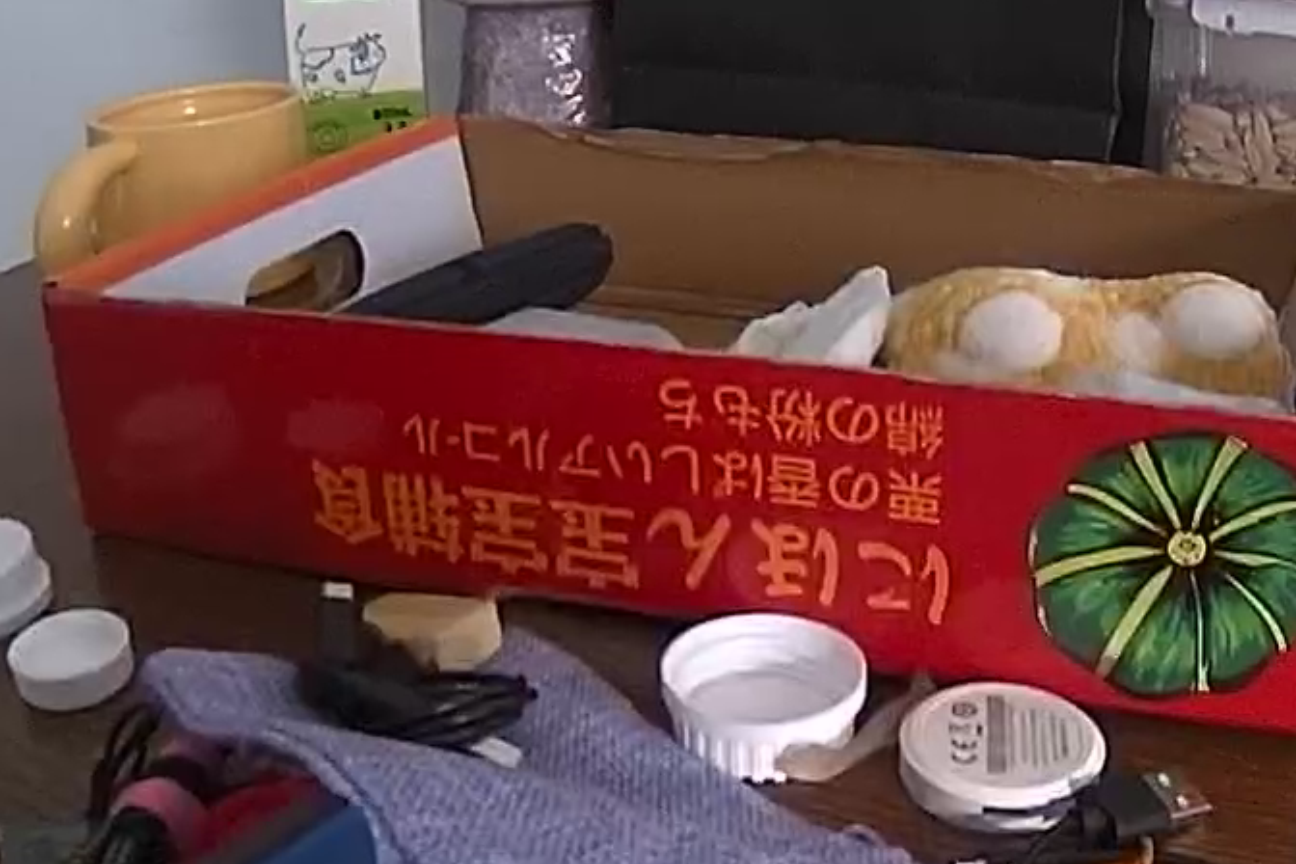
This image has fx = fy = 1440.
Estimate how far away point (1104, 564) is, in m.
0.284
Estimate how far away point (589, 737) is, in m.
0.281
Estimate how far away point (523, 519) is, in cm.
31.7
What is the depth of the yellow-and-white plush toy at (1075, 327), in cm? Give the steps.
Real size ~ 9.7 cm
Edge pixels: (890, 317), (1281, 339)
Apparent size = sqrt((1281 - 890)**2 + (339 - 317)**2) = 392 px
Distance from the camera = focal length * real size / apparent size = 1440 * 9.7 / 392 = 35.6 cm
